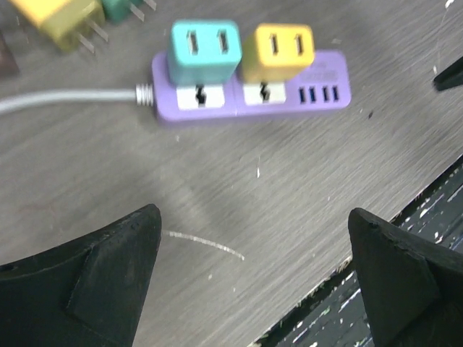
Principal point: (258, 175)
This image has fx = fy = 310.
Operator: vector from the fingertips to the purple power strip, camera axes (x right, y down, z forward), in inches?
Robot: (2.0, -3.4, 4.1)
